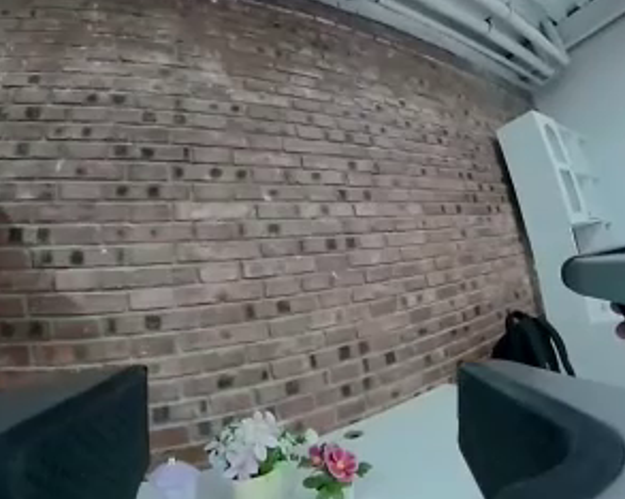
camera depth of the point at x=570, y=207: 1.45 m
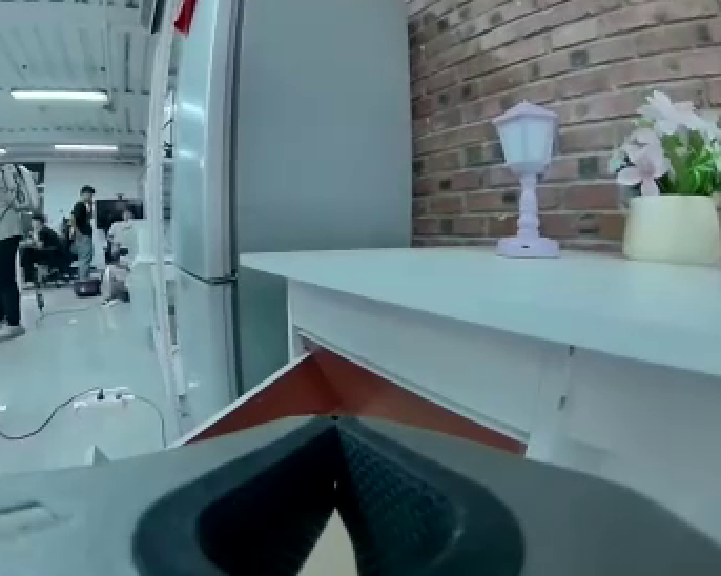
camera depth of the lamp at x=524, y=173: 0.33 m
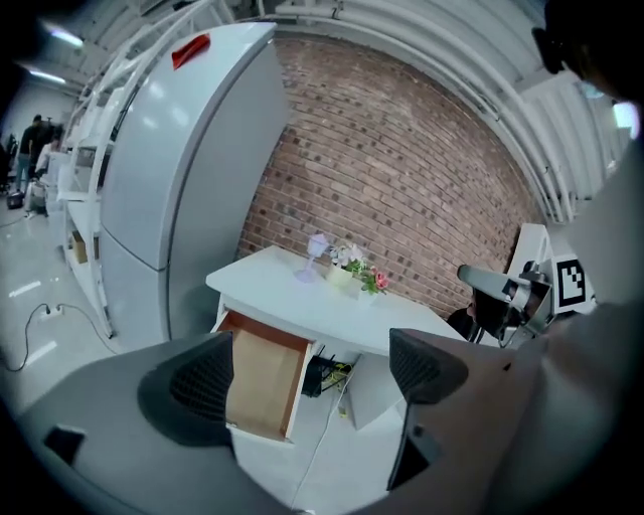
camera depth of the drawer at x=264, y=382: 0.37 m
